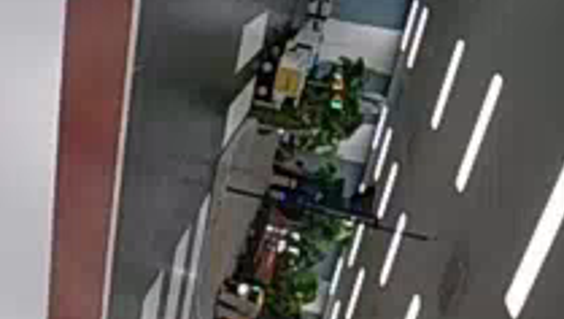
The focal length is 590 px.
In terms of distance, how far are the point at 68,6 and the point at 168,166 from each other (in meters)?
2.359

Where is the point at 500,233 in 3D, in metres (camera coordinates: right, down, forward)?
(1.783, 0.627, 5.228)

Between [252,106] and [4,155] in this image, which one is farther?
[252,106]

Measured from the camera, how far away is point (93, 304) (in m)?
3.419

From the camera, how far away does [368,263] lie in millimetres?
10522

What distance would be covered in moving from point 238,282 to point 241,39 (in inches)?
193.99

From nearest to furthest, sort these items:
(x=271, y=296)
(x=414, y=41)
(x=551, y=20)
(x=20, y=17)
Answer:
(x=20, y=17) → (x=551, y=20) → (x=271, y=296) → (x=414, y=41)

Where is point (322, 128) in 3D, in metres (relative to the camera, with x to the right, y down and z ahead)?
(0.589, -0.484, 9.525)

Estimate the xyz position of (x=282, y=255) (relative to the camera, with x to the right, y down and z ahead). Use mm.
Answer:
(-41, 1834, 11273)

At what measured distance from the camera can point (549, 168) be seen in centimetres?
462.8

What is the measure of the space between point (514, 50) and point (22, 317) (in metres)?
6.336

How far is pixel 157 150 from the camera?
13.298 feet

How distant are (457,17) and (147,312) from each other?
675.3 cm

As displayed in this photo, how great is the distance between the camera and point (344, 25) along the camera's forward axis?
12455mm

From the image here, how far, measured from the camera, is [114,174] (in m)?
3.296

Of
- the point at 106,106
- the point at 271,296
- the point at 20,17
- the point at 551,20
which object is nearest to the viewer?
the point at 20,17

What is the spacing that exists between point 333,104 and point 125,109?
21.732ft

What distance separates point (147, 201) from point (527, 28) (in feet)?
13.234

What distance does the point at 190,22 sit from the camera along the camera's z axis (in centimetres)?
418.1

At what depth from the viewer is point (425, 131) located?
943.0 centimetres

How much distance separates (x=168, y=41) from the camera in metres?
3.777

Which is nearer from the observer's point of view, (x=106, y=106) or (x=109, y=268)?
(x=106, y=106)

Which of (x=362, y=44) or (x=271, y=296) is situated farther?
(x=362, y=44)
